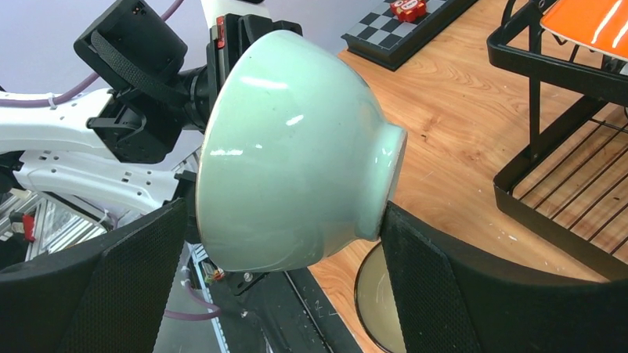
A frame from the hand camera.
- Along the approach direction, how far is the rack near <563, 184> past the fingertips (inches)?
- Approximately 5.8 inches.
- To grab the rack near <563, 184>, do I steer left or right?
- Right.
